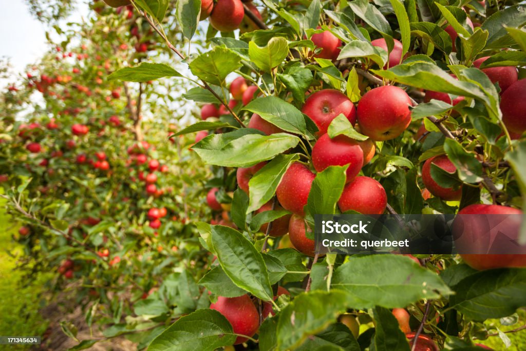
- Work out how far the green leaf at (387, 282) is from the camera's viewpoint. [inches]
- About 12.2in
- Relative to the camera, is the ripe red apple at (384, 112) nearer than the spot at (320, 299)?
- No
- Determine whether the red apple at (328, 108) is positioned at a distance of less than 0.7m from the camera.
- Yes
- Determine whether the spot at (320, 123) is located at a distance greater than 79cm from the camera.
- No
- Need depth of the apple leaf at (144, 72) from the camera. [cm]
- About 46.8cm
